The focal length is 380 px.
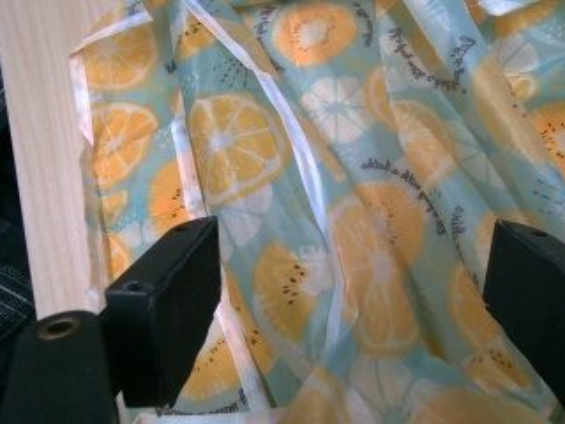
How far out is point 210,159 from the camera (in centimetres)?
14.2

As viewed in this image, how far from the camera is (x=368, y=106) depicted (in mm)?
187

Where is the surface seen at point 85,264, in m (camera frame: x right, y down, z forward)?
(-0.088, 0.024, 0.180)

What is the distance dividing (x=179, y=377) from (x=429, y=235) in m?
0.121

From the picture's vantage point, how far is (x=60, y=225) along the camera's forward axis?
18.9 centimetres

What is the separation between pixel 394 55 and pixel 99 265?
16.9cm

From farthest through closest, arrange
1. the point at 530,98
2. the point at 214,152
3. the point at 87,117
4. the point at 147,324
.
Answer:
the point at 87,117 → the point at 530,98 → the point at 214,152 → the point at 147,324

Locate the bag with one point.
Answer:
[366, 202]

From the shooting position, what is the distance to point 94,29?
202 millimetres

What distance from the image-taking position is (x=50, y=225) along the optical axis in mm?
190

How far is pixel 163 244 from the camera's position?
84 millimetres

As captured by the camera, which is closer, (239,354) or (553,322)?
(553,322)

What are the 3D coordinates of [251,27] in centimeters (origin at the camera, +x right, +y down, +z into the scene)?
(-1.7, -10.4, 21.8)

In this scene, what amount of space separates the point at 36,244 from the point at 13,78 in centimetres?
10.5

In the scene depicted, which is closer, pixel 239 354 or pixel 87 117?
pixel 239 354

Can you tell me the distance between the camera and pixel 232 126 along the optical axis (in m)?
0.145

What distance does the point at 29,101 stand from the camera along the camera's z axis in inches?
8.63
